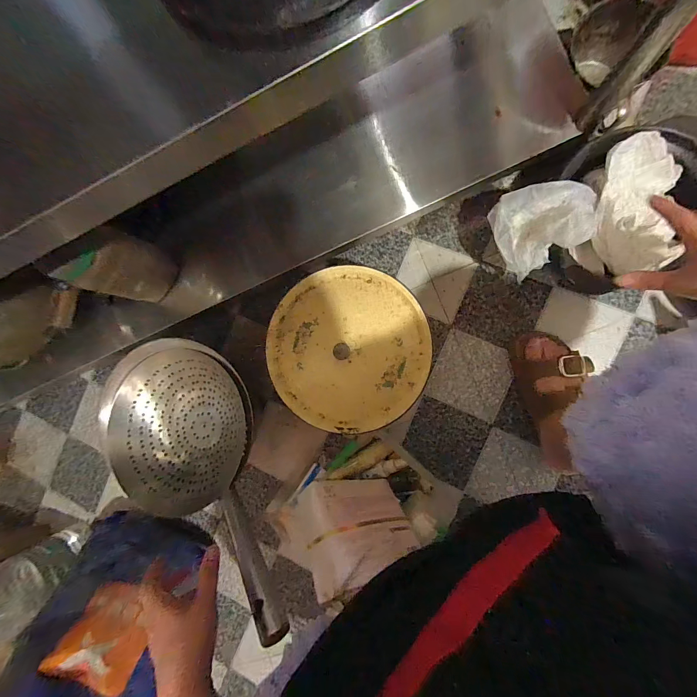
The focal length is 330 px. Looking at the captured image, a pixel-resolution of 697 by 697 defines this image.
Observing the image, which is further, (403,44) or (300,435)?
(403,44)

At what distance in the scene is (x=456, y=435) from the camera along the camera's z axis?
24.87 inches

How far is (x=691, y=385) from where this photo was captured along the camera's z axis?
21.4 centimetres

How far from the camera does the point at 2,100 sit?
1.660 feet

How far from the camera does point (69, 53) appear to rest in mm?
589

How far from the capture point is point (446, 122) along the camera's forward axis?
3.295 feet

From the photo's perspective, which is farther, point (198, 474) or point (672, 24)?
point (198, 474)

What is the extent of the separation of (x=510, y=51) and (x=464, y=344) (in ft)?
2.392

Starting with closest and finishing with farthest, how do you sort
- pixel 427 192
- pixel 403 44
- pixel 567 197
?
pixel 567 197
pixel 403 44
pixel 427 192

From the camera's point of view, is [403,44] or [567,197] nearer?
[567,197]

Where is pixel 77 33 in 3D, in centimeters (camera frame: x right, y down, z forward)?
(-48.6, -56.4, 59.2)

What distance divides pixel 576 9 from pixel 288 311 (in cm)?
76.5

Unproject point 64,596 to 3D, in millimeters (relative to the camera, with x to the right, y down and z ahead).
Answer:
(-495, 432, 575)

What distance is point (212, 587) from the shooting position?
370mm

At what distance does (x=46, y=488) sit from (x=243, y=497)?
47.4 centimetres

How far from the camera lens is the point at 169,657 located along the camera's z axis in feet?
1.078

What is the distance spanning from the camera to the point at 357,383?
517 millimetres

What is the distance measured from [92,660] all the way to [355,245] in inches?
31.25

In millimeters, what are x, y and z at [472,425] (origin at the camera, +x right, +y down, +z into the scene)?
(235, 145, 625)

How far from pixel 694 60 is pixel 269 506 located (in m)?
1.074

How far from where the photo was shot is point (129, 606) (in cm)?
54.1

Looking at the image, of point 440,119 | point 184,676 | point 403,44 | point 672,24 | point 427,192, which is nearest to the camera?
point 184,676

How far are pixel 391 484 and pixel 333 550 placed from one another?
0.186 meters
